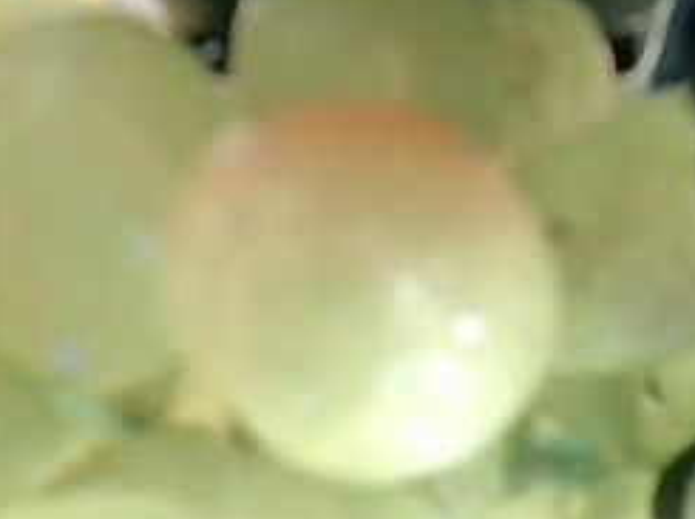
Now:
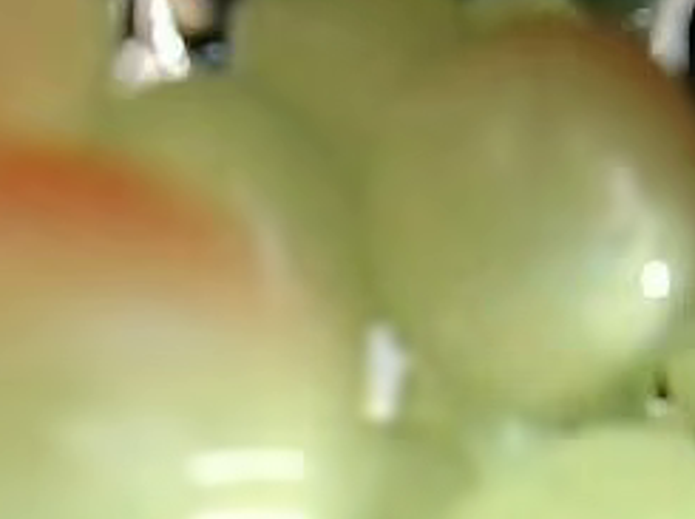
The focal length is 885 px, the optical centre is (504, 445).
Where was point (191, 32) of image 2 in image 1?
on the gripper
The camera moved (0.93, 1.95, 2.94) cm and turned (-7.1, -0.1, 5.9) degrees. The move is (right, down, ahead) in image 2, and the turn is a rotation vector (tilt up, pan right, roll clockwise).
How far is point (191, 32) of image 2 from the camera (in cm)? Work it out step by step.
Same point in image 1: it moves with the camera, so can't triangulate
Depth by eye ≈ 8.5 cm
